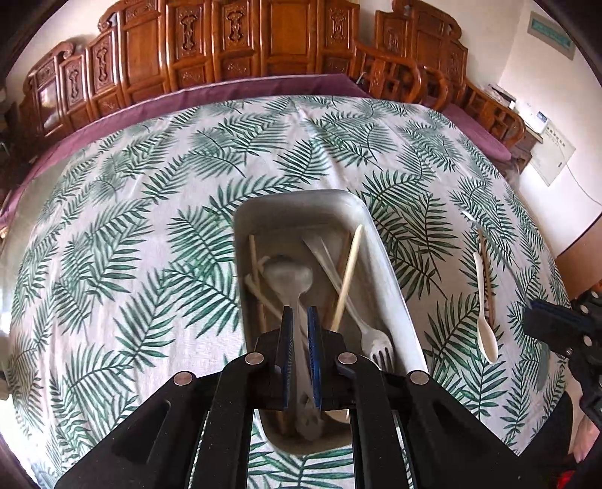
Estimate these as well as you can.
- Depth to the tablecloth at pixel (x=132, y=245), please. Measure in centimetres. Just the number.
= 22.6
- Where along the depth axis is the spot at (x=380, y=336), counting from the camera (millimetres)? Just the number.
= 182
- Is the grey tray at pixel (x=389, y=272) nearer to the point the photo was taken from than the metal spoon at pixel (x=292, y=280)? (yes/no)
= Yes
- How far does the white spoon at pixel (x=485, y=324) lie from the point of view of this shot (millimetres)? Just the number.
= 204
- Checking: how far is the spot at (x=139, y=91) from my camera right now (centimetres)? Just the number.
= 70.3
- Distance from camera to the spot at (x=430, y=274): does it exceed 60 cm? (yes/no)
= No
